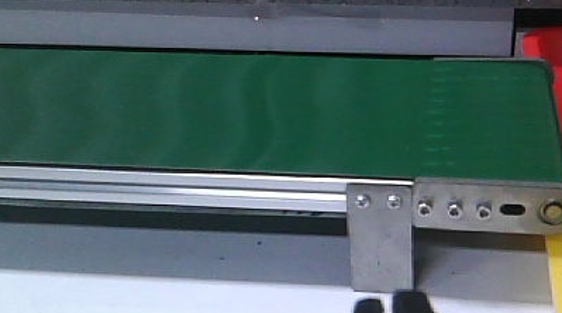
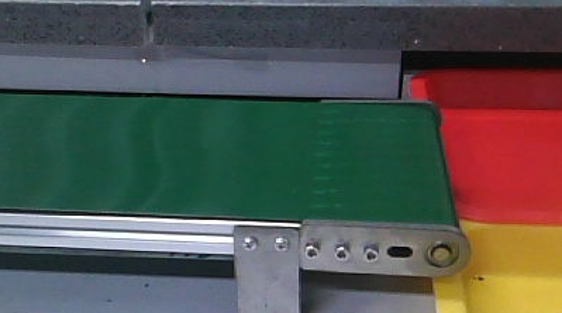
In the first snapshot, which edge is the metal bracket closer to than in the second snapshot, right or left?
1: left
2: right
2: right
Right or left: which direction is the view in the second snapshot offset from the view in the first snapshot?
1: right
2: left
1: right
